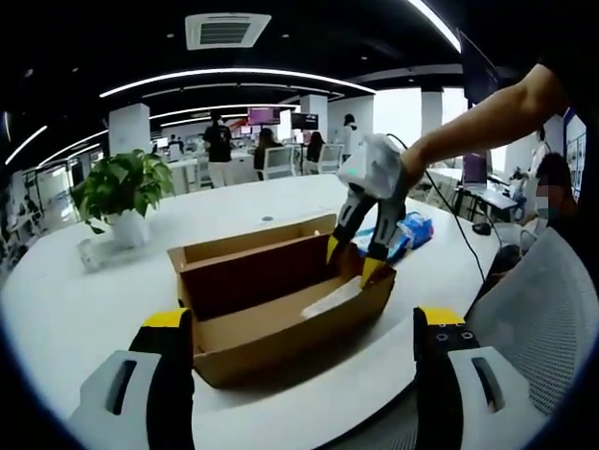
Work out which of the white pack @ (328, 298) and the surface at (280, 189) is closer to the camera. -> the white pack @ (328, 298)
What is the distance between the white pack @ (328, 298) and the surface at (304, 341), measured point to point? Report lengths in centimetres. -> 6.8 centimetres
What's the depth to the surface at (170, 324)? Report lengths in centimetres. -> 7.4 centimetres
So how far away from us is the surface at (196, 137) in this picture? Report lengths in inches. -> 217.8 inches
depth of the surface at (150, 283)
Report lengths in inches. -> 13.9 inches
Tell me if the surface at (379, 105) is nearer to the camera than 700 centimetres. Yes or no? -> yes
